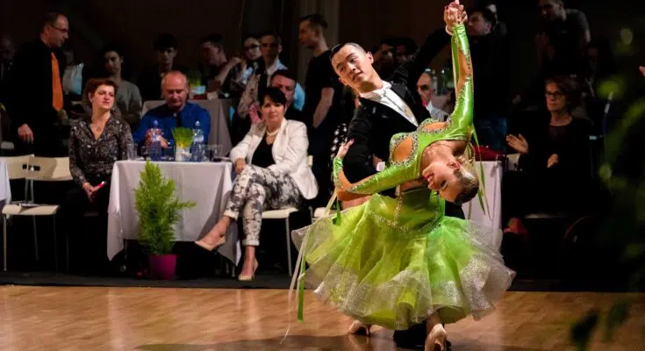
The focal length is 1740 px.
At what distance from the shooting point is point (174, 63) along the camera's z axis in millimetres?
15559

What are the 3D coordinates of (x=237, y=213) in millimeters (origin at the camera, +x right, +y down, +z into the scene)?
(-521, 234, 10640)

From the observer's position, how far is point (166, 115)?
11663mm

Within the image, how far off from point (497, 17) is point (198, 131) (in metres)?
2.74

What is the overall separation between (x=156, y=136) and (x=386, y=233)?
17.2ft

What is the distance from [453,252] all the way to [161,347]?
129cm

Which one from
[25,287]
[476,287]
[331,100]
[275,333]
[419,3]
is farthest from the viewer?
[419,3]

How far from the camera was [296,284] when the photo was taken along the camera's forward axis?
963 centimetres

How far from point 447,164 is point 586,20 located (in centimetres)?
741

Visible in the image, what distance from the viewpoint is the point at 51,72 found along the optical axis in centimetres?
1323

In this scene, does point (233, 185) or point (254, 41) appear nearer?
point (233, 185)

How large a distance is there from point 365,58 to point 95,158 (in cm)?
540

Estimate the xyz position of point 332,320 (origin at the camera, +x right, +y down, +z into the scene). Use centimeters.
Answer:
(4, 65, 773)

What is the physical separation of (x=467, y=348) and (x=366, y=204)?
26.9 inches

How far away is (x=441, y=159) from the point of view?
5.53 metres

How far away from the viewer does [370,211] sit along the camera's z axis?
20.3ft

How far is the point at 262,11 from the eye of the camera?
53.7ft

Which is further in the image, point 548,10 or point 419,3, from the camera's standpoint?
point 419,3

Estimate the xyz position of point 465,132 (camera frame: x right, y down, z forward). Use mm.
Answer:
(476, -145, 5785)

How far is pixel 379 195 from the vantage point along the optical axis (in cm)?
618

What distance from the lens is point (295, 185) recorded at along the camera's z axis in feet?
36.0

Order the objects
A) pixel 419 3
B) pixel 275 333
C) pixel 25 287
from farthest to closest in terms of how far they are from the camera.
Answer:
pixel 419 3 > pixel 25 287 > pixel 275 333

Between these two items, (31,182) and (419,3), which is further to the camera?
(419,3)
